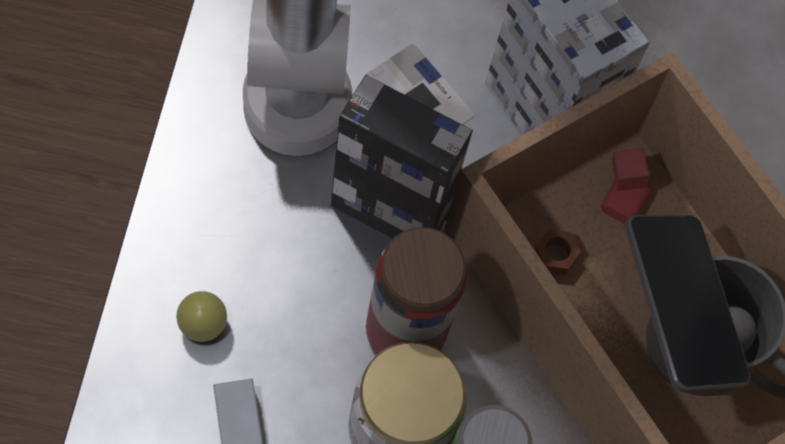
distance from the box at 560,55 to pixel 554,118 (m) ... 0.05
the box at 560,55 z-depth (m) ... 1.12
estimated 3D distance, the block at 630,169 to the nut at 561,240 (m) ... 0.08
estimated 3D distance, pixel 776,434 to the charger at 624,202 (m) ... 0.22
